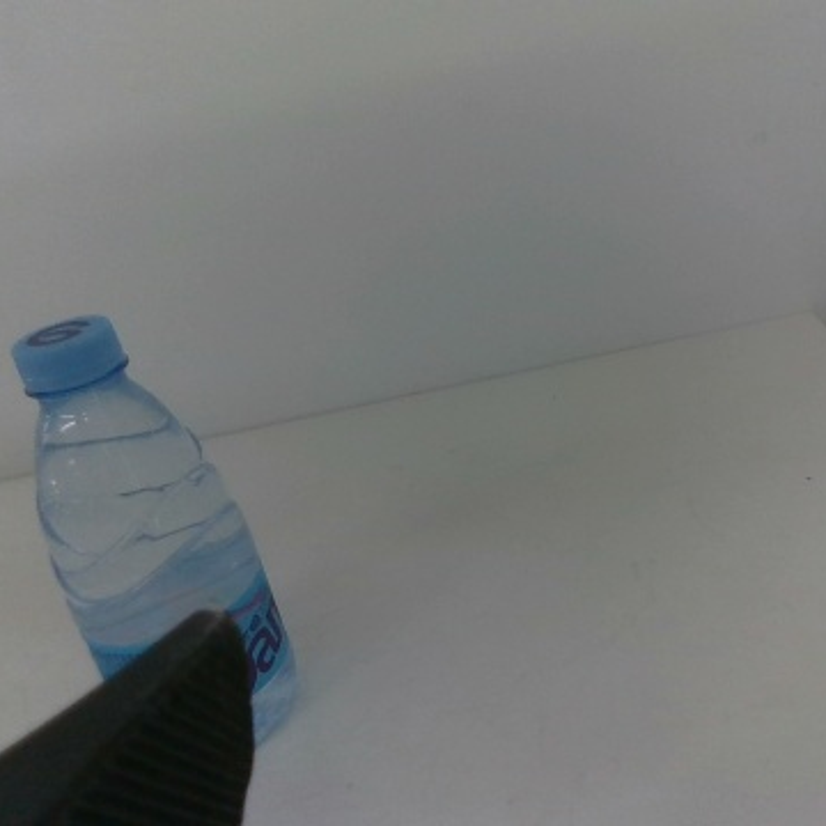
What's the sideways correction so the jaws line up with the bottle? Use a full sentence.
With respect to the gripper tips, the lateral displacement of the bottle is 122 millimeters to the left.
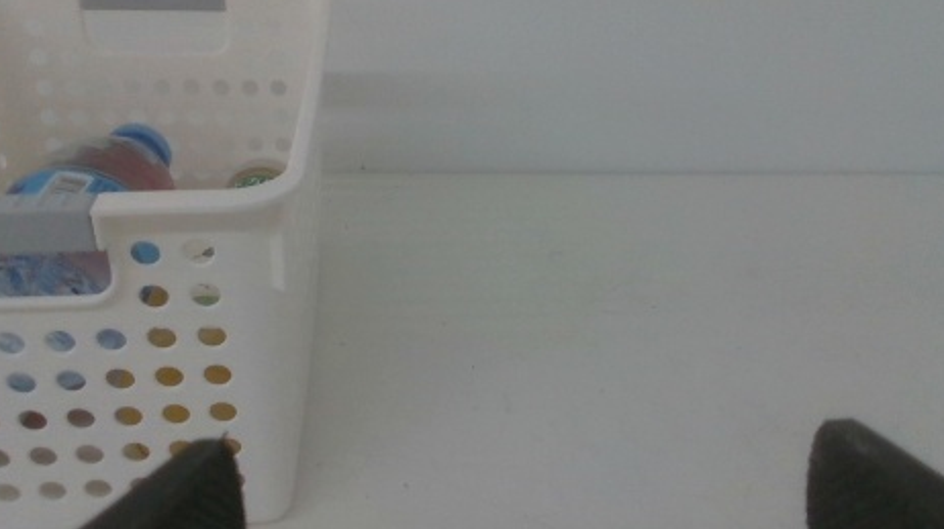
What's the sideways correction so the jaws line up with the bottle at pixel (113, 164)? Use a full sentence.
With respect to the gripper tips, the lateral displacement of the bottle at pixel (113, 164) is 162 millimeters to the left.
